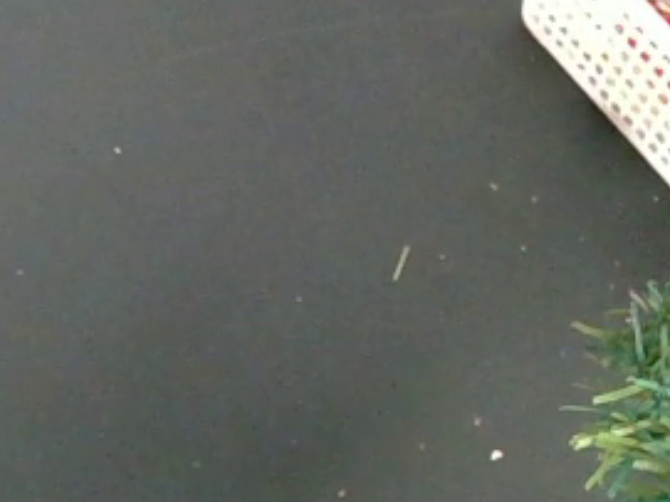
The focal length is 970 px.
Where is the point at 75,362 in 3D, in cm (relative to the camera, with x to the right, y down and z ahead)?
(-12.1, 5.1, 44.2)

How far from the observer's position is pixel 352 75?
56.1 cm

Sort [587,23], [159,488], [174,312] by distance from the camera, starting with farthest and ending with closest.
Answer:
[587,23] → [174,312] → [159,488]

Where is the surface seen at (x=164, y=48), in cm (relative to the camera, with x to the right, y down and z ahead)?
(-9.7, -11.4, 54.0)

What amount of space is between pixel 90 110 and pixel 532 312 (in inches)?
10.08

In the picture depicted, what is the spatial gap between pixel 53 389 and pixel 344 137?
0.211 meters

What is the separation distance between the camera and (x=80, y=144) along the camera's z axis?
498mm

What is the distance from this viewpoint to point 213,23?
21.89 inches

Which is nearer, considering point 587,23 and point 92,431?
point 92,431

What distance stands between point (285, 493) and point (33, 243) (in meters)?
0.171

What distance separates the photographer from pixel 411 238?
0.517 metres

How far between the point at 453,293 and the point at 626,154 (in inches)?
6.00

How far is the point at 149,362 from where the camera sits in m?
0.451

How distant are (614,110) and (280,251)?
21.9 cm

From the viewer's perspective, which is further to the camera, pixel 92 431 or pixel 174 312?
pixel 174 312

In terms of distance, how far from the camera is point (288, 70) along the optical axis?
552mm

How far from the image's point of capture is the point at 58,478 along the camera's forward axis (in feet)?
1.363

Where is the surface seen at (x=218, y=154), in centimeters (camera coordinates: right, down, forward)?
(-6.3, -5.1, 51.4)

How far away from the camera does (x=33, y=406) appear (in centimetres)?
42.8

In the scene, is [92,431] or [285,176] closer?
[92,431]

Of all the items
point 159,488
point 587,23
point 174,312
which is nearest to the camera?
point 159,488

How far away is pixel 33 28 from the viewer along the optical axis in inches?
20.72

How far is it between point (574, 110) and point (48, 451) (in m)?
0.359
